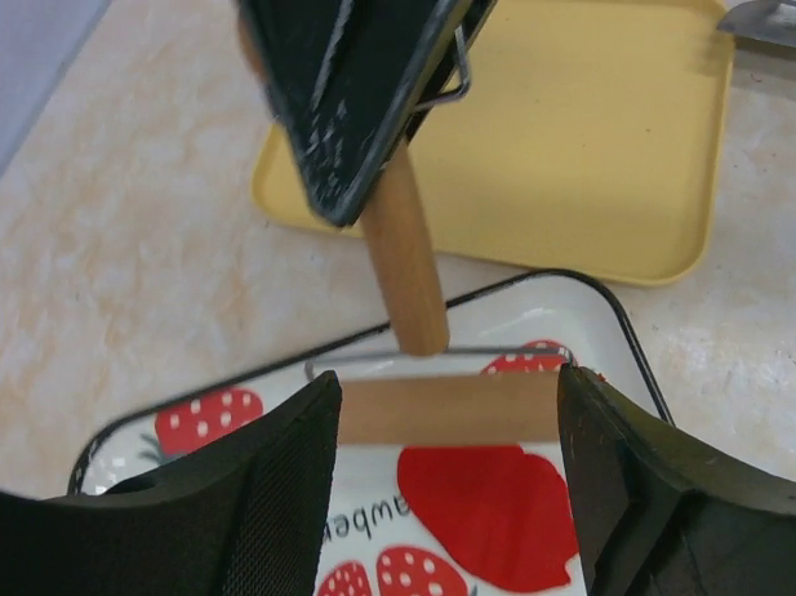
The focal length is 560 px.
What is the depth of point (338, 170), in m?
0.17
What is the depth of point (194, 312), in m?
0.38
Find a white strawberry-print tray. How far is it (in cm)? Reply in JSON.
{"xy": [449, 547], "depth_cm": 30.8}
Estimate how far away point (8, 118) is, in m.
0.47
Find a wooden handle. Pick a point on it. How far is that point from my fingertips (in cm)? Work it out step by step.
Where the fingertips would meet: pixel (456, 382), depth ≈ 14.9 cm
Wooden handle: pixel (392, 218), depth ≈ 19.0 cm
Ahead = object depth − fingertip depth = 19.0 − 14.9 = 4.1 cm
Right of the fingertips ≈ -2.2 cm
Down from the fingertips ≈ -5.0 cm
Total distance = √(ahead² + right² + down²) = √(4.1² + (-2.2)² + (-5.0)²) = 6.8 cm
